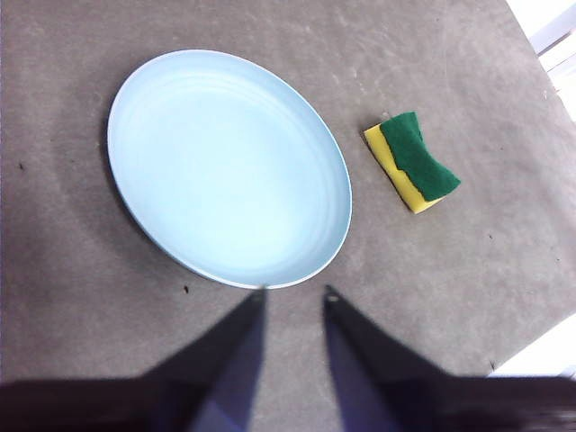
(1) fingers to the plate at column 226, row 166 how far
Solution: 0.215m
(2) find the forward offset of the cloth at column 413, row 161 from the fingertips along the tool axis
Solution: 0.313m
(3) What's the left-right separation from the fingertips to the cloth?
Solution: 0.126m right
